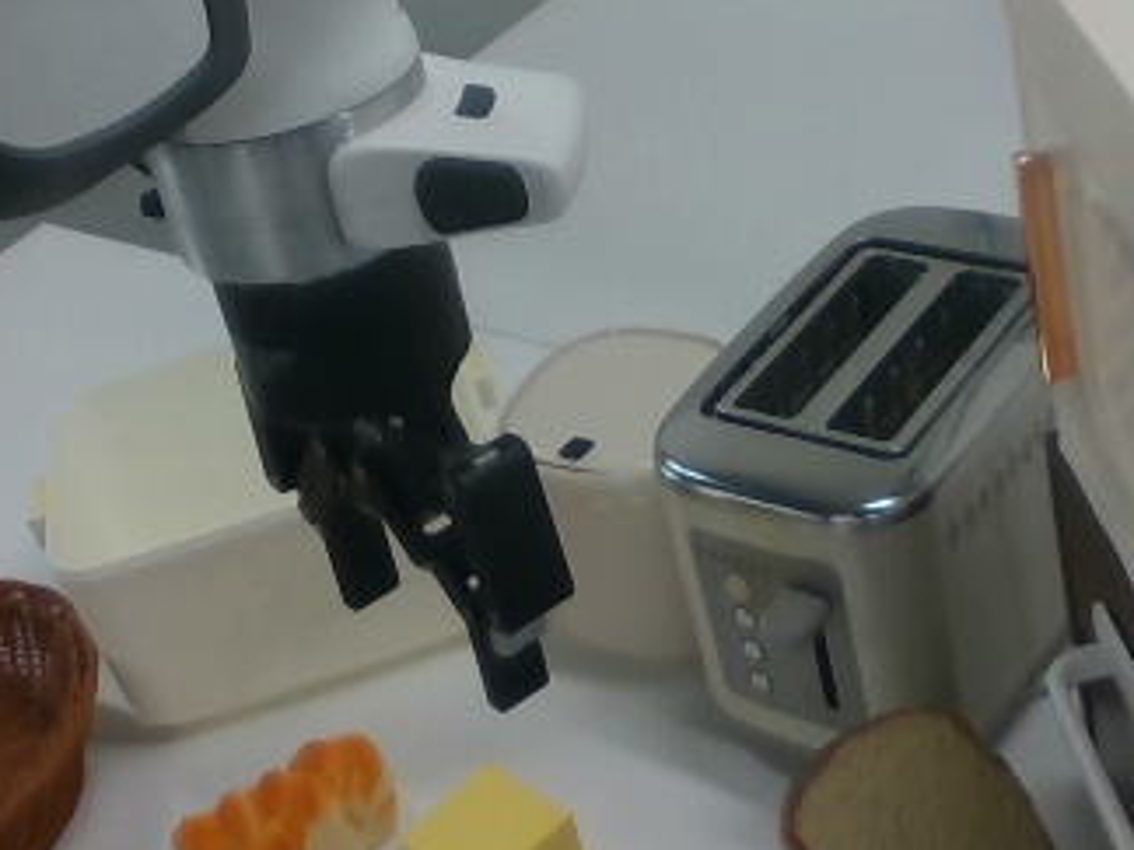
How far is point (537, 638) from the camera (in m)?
0.69
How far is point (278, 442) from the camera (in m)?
0.75
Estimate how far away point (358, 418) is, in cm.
65.2
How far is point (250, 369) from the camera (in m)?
0.66
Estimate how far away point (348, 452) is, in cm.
69.8
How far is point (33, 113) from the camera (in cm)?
53.3
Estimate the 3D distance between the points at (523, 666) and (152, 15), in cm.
25.5
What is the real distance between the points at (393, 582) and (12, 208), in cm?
26.6
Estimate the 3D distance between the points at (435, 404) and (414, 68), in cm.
10.6
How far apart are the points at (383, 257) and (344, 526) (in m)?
0.14
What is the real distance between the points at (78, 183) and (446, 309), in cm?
13.8
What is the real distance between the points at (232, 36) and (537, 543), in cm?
18.7
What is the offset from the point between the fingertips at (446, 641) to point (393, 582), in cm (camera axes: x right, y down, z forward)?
-2.1, -1.7, 3.5
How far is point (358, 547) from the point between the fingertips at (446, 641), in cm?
4.9
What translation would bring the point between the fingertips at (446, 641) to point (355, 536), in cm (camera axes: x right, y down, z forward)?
-3.4, -3.5, 1.8
